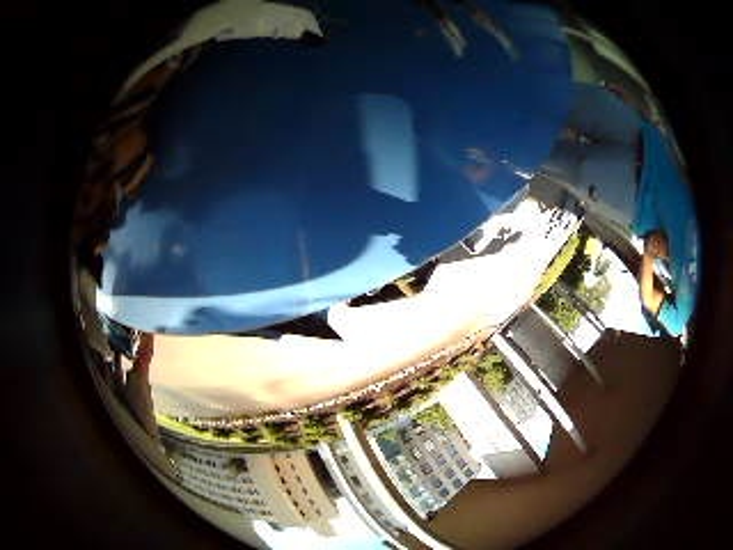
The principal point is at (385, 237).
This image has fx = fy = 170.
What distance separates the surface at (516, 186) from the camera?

18.0 cm

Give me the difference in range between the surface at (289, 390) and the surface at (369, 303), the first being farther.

121.9 cm

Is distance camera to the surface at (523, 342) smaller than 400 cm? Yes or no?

No

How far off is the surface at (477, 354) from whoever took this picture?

599.4 cm

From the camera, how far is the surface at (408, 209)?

13.0 cm

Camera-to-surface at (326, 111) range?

6.9 cm

